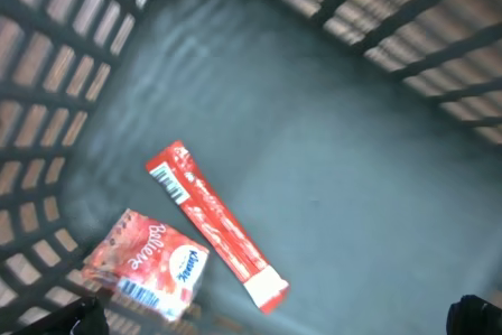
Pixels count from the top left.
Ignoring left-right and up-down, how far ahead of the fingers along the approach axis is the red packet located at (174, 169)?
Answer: 0.186 meters
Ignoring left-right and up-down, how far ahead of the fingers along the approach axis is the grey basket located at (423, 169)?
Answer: 0.216 meters
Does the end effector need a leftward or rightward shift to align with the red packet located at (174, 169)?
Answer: left
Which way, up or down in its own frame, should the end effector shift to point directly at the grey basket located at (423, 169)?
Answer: down
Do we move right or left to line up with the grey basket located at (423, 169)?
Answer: right
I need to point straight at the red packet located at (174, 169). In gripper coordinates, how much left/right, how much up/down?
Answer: left: 0.083 meters; down: 0.038 meters
